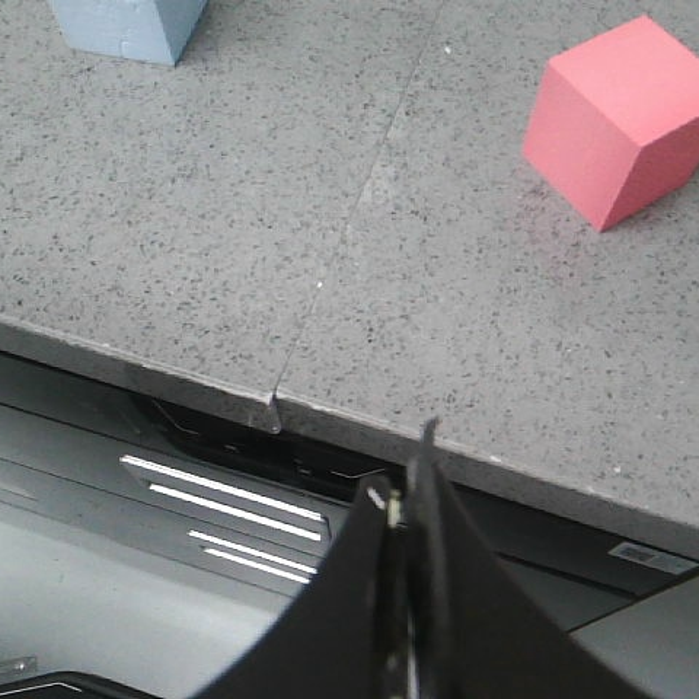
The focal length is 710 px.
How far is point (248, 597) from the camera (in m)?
1.065
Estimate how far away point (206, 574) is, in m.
1.078
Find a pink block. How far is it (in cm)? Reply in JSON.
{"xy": [631, 109], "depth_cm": 30.2}
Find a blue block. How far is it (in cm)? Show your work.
Position in the image: (141, 29)
Edges: (63, 32), (191, 32)
Apparent span = 191 - 63 = 128 px
Real span ≈ 6.6 cm
Distance from the camera = focal length · real span / apparent span = 710 · 6.6 / 128 = 36.6 cm
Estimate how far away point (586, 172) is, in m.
0.331
